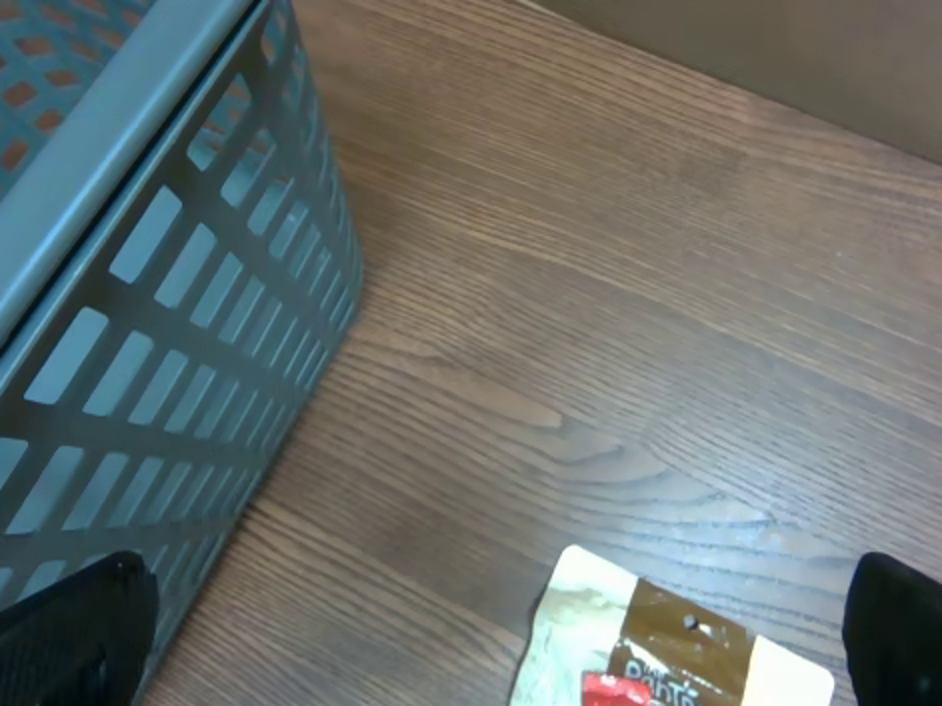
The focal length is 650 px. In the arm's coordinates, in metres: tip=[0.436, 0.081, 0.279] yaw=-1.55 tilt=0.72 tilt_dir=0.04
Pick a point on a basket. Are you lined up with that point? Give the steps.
Basket: at (51, 301)
Going straight down, the gripper lands at: (501, 553)
Gap right in the image ≈ -0.098 m
Gap up in the image ≈ 0.057 m
Image right, in the arm's axes = (cos(yaw), sin(yaw)) = (cos(-1.55), sin(-1.55)) = (0.021, -1.000)
Image up, in the arm's axes = (-sin(yaw), cos(yaw)) = (1.000, 0.021)
Move = gap right × image right + gap up × image up = -0.098 × (0.021, -1.000) + 0.057 × (1.000, 0.021) = (0.055, 0.099) m
Target = tip + move = (0.436, 0.081) + (0.055, 0.099) = (0.491, 0.180) m
Distance to move = √(0.055² + 0.099²) = 0.113 m
Lined up (within 0.02 m)? 0.113 ≥ 0.02, so no
